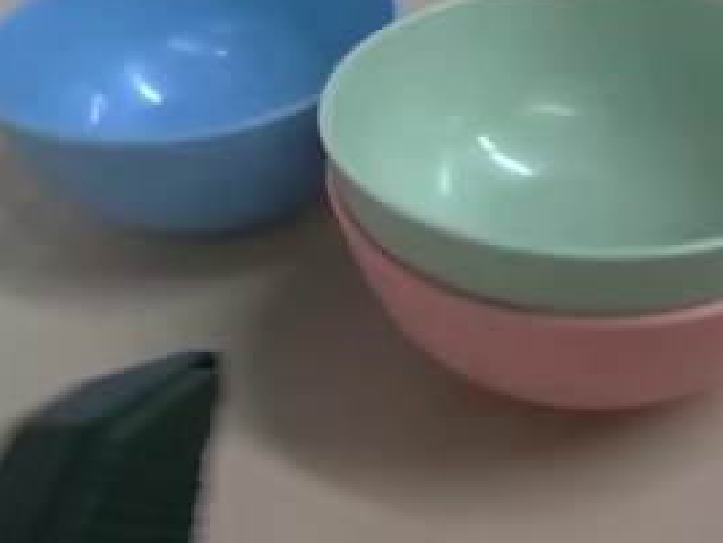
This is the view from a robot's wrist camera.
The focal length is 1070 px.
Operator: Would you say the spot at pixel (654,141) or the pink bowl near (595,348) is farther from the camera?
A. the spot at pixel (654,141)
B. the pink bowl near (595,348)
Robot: A. the spot at pixel (654,141)
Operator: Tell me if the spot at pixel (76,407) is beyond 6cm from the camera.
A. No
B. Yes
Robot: B. Yes
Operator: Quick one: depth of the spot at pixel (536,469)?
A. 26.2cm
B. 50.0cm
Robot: A. 26.2cm
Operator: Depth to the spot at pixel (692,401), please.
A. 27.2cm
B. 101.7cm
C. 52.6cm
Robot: A. 27.2cm
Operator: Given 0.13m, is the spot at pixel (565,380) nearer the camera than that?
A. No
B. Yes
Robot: A. No
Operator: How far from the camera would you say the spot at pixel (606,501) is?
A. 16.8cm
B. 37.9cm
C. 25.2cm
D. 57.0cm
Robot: C. 25.2cm
